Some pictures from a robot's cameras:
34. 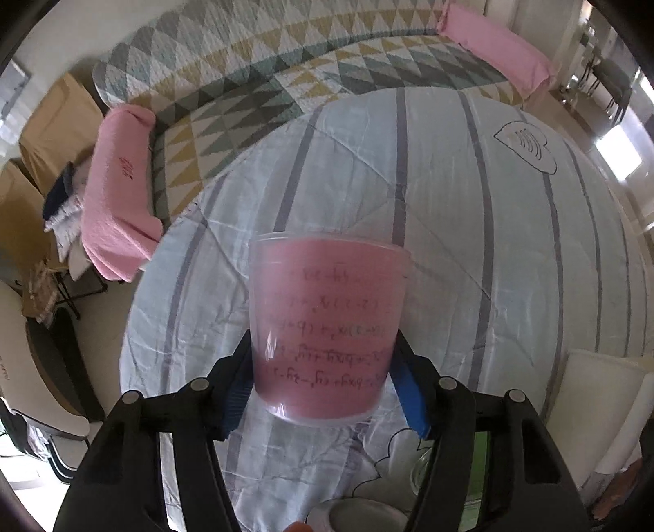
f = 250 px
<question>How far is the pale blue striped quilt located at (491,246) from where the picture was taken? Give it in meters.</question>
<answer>It's 0.129 m away.</answer>
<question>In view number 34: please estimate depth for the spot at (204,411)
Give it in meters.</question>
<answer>0.065 m.</answer>
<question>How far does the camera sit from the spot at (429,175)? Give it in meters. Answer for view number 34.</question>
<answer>It's 0.146 m away.</answer>
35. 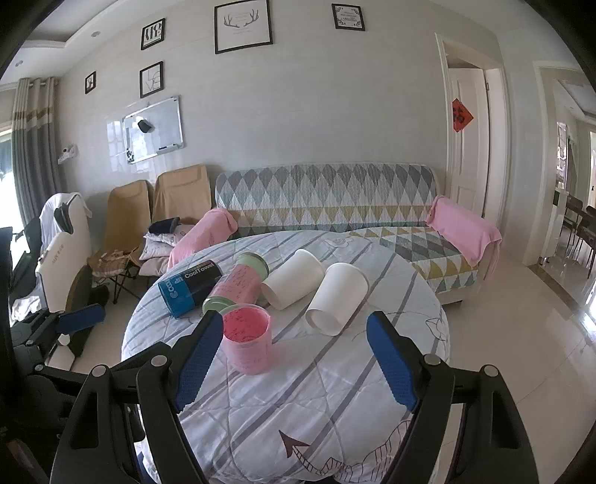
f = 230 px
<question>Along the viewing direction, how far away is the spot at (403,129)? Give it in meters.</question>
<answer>Approximately 1.392 m.</answer>
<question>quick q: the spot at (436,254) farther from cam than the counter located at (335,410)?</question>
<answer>Yes</answer>
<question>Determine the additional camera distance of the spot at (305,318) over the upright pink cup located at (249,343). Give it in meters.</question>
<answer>0.117 m.</answer>
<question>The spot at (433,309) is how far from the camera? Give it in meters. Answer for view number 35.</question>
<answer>Somewhere near 0.306 m.</answer>
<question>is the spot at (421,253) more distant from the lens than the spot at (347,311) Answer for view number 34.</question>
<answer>Yes</answer>
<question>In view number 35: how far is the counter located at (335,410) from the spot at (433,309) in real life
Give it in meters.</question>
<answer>approx 0.220 m</answer>
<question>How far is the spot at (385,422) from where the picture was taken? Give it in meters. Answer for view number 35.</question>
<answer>It's 0.174 m away.</answer>
